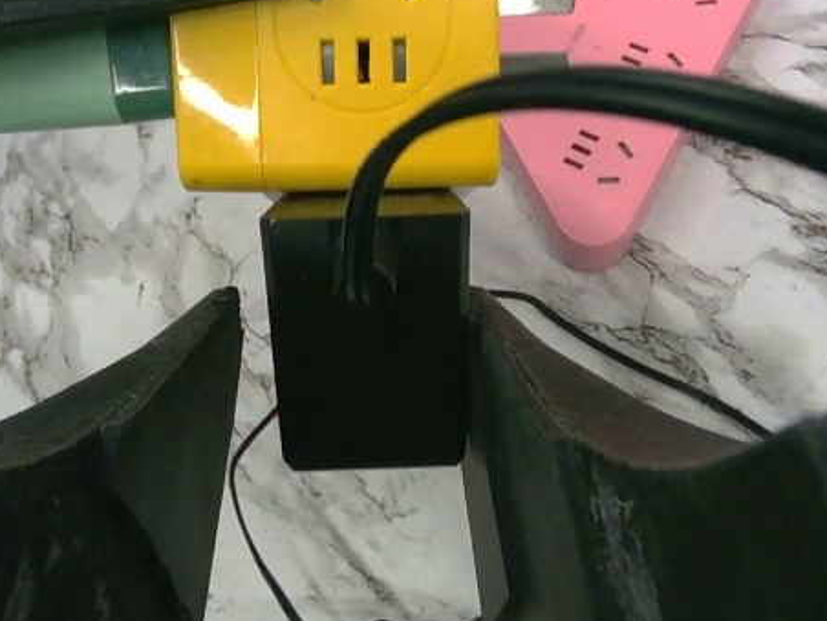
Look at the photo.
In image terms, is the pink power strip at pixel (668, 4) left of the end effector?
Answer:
nope
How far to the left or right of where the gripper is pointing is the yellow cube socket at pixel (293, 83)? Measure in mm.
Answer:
left by 8
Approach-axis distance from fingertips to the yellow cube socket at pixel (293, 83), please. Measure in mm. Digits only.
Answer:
16
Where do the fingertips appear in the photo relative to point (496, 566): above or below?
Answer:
above
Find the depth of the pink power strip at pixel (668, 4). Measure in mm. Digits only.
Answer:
280
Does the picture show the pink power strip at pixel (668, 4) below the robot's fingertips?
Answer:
nope
